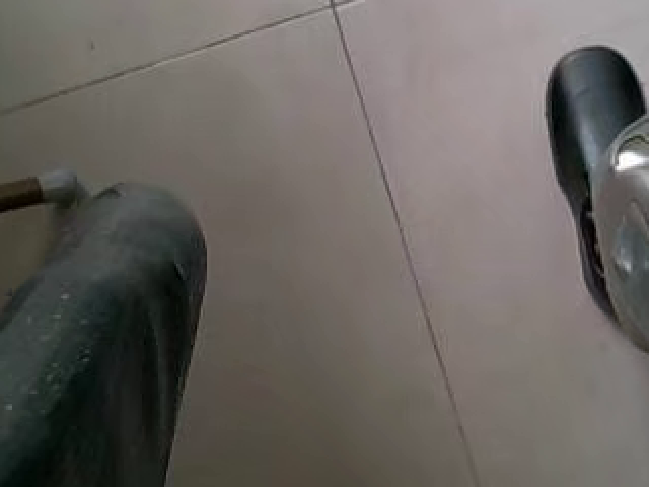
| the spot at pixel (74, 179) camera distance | 0.711 m |
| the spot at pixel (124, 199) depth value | 0.093 m |
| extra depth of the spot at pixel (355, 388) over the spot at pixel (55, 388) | 0.640 m |
